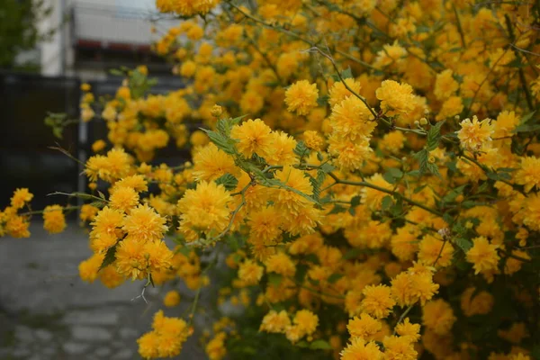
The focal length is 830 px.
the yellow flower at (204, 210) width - 1.7in
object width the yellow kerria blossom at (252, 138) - 1.4in
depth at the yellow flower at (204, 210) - 26.2in
